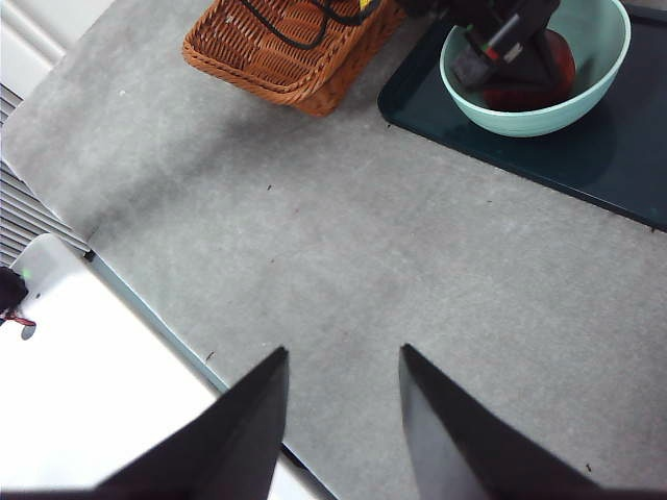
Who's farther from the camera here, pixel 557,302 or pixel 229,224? Pixel 229,224.
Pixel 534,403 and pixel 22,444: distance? 42.8 cm.
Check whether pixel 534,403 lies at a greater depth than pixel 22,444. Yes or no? No.
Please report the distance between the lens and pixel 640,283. 28.6 cm.
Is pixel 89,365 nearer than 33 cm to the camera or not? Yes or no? No.
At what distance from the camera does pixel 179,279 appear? 42.7 cm.
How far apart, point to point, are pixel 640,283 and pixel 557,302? 4.8 cm.
